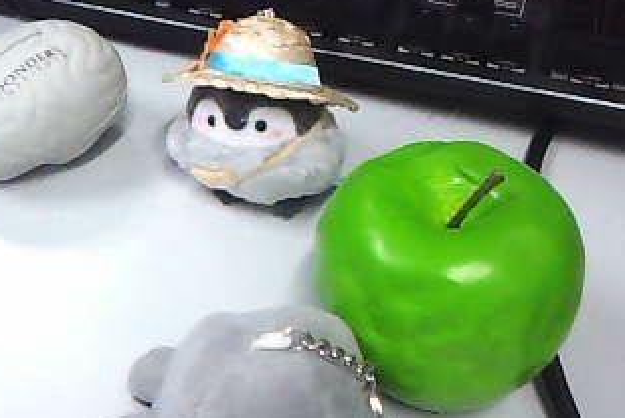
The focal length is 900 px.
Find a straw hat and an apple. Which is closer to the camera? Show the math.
Straw hat: pixel (254, 56), depth ≈ 32.4 cm
Apple: pixel (451, 254), depth ≈ 24.7 cm
Depths: 24.7 < 32.4
Answer: apple
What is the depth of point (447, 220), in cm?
26.3
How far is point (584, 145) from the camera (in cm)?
38.8
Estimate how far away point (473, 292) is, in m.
0.243
